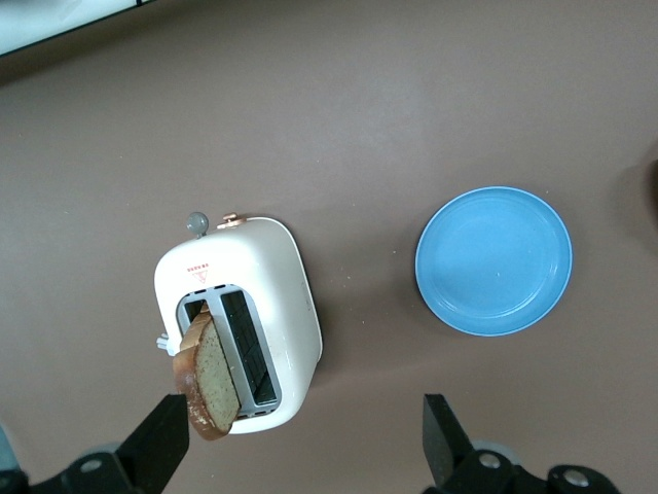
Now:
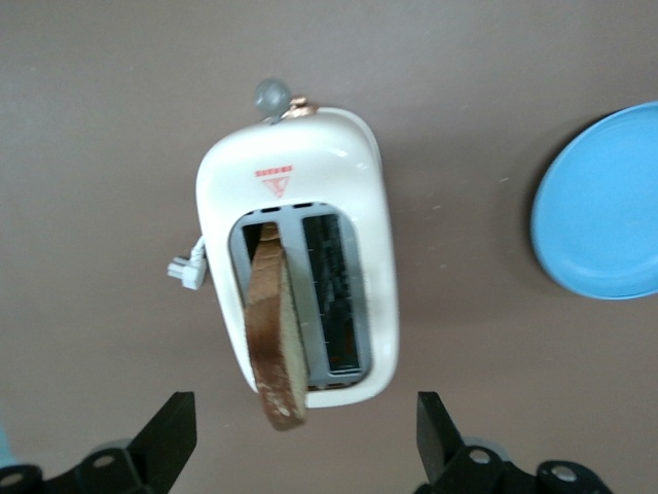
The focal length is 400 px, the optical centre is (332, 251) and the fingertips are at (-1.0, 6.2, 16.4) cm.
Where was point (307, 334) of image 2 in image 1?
[235, 375]
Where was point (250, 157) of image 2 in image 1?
[183, 260]
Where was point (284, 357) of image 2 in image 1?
[201, 384]
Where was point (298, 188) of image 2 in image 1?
[213, 277]
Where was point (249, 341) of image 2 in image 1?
[175, 373]
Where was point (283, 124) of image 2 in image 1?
[205, 237]
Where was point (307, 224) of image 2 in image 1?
[225, 299]
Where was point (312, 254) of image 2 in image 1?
[230, 318]
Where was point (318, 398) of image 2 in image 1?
[248, 424]
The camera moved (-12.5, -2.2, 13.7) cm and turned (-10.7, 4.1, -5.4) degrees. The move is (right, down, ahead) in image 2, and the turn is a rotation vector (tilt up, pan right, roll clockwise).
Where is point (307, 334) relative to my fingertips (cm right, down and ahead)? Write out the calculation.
Match in image 1: (235, 375)
Lens distortion: small
With the camera's turn undone = (235, 375) rotated by (10.7, -4.1, 5.4) degrees = (201, 288)
Shift in x = 201 - 307 = -106 px
Pixels from centre = 201 - 332 = -131 px
Depth = (focal length * move right - pixels from centre * move ahead) / shift = (400 * (-12.5) - (-131) * 13.7) / (-106) = (-5000 - (-1794.7)) / (-106) = -3205.3 / (-106) = 30.2 cm
Right of the camera = (x - centre x) * depth / focal length = (307 - 332) * 30.2 / 400 = -1.9 cm
Down from the camera = (y - centre y) * depth / focal length = (334 - 251) * 30.2 / 400 = 6.3 cm
From the fingertips = (right, down, depth) - fingertips = (-1.9, 6.3, 30.2) - (-1.0, 6.2, 16.4) = (-0.9, 0.1, 13.8) cm
Would closing now pinch that exact spot? no
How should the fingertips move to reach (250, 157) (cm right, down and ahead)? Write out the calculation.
Match in image 1: (183, 260)
Lens distortion: small
With the camera's turn undone = (183, 260) rotated by (10.7, -4.1, 5.4) degrees = (150, 168)
Shift in x = 150 - 250 = -100 px
Pixels from centre = 150 - 332 = -182 px
Depth = (focal length * move right - pixels from centre * move ahead) / shift = (400 * (-12.5) - (-182) * 13.7) / (-100) = (-5000 - (-2493.4)) / (-100) = -2506.6 / (-100) = 25.1 cm
Right of the camera = (x - centre x) * depth / focal length = (250 - 332) * 25.1 / 400 = -5.1 cm
Down from the camera = (y - centre y) * depth / focal length = (157 - 251) * 25.1 / 400 = -5.9 cm
From the fingertips = (right, down, depth) - fingertips = (-5.1, -5.9, 25.1) - (-1.0, 6.2, 16.4) = (-4.1, -12.1, 8.7) cm
Would closing now pinch that exact spot? no
